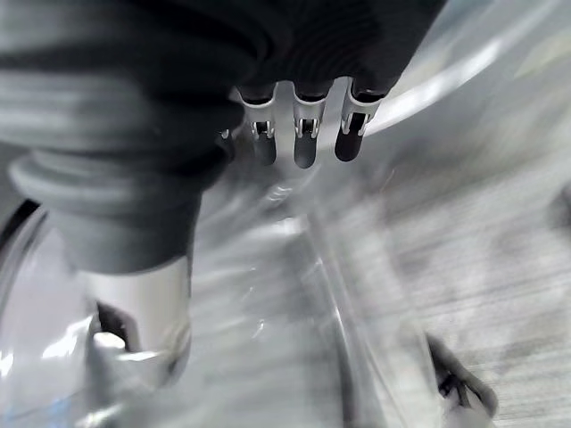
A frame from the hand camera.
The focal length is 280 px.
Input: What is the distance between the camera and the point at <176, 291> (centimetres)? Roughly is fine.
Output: 9cm
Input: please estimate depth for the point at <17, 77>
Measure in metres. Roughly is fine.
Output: 0.04m
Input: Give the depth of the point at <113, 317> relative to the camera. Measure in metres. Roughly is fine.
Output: 0.09m
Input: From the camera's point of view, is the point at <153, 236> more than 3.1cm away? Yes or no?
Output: yes
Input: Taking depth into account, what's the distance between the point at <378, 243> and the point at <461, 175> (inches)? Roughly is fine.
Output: 8in
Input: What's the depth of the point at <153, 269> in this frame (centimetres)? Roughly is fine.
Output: 8cm
